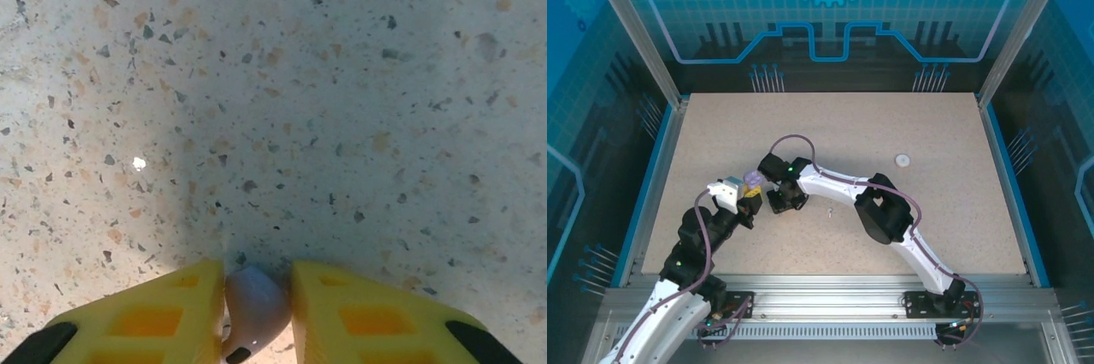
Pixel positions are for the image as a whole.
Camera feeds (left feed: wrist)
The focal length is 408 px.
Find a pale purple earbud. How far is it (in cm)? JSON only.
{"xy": [256, 310], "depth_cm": 8.5}
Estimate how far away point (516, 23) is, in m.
0.071
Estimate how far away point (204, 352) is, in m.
0.065
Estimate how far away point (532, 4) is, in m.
0.069
